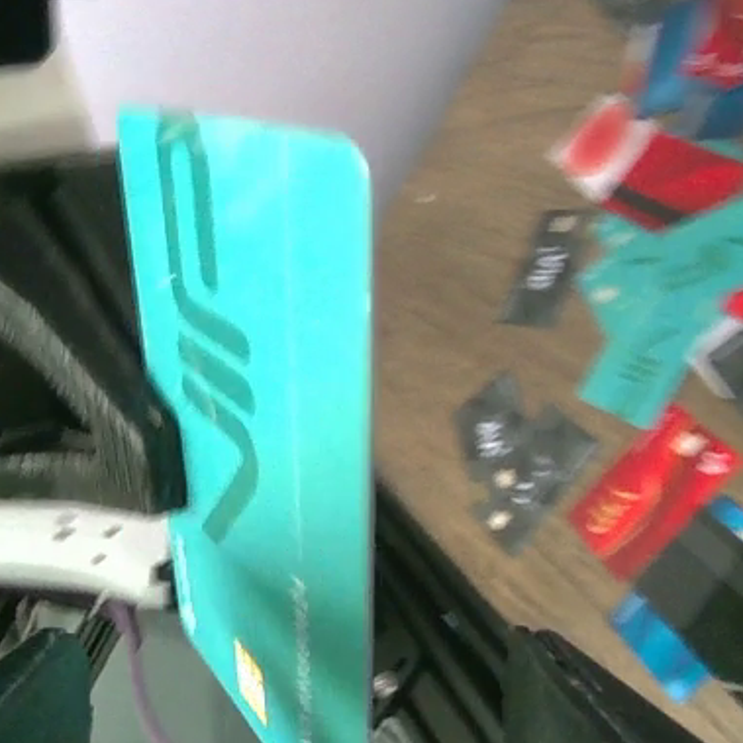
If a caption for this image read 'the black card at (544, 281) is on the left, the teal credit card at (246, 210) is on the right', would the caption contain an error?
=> yes
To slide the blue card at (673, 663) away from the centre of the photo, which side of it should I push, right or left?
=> left
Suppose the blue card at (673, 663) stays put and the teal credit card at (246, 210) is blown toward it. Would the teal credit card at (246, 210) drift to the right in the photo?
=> yes
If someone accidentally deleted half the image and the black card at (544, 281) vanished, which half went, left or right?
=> right
